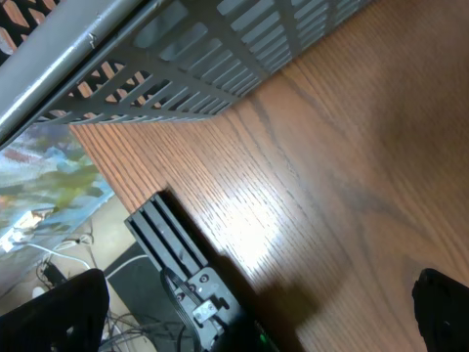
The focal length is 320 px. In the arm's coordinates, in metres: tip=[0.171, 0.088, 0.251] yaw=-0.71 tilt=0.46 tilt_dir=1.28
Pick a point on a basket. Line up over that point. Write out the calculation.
Basket: at (187, 67)
Spot straight below the gripper: (303, 199)
Offset right in the picture ≈ -0.054 m
Offset up in the picture ≈ 0.091 m
Picture right, in the arm's axes = (cos(yaw), sin(yaw)) = (cos(-0.71), sin(-0.71)) = (0.758, -0.652)
Picture up, in the arm's axes = (-sin(yaw), cos(yaw)) = (0.652, 0.758)
Move = offset right * picture right + offset up * picture up = -0.054 * (0.758, -0.652) + 0.091 * (0.652, 0.758) = (0.018, 0.104) m
New position = tip + move = (0.171, 0.088) + (0.018, 0.104) = (0.189, 0.192) m
Length of the move = sqrt(0.018^2 + 0.104^2) = 0.106 m
Lined up before moving (within 0.02 m)? 0.106 >= 0.02, so no
